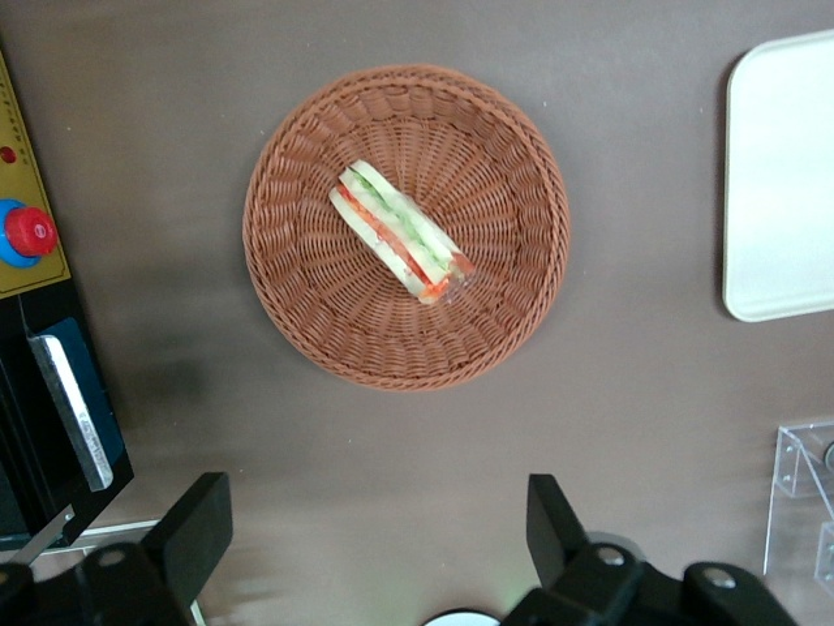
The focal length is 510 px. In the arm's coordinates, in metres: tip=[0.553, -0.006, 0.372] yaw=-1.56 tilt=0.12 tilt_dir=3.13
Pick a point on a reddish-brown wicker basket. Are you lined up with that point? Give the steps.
Reddish-brown wicker basket: at (441, 133)
Spot straight below the gripper: (407, 267)
Offset right in the picture ≈ 0.033 m
Offset up in the picture ≈ 0.129 m
Picture right, in the arm's axes = (cos(yaw), sin(yaw)) = (cos(-1.56), sin(-1.56)) = (0.011, -1.000)
Picture up, in the arm's axes = (-sin(yaw), cos(yaw)) = (1.000, 0.011)
Move = offset right · picture right + offset up · picture up = 0.033 · (0.011, -1.000) + 0.129 · (1.000, 0.011) = (0.129, -0.032) m
Target = tip + move = (0.553, -0.006) + (0.129, -0.032) = (0.682, -0.038) m
Distance to move = √(0.129² + (-0.032)²) = 0.133 m
Lined up (within 0.02 m)? 0.133 ≥ 0.02, so no
